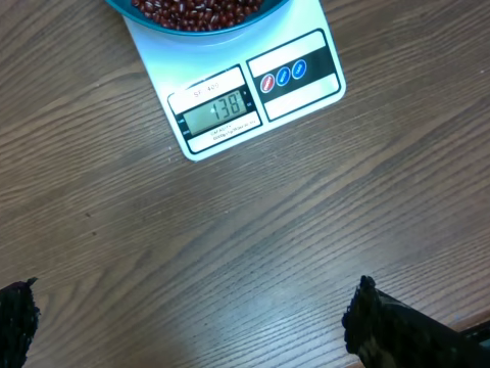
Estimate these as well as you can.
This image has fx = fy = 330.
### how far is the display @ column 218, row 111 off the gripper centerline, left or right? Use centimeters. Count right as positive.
1.8

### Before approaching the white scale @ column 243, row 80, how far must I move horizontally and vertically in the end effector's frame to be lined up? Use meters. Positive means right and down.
[0.039, -0.028]

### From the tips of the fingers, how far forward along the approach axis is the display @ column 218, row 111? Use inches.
8.5

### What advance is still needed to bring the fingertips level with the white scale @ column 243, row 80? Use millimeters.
222

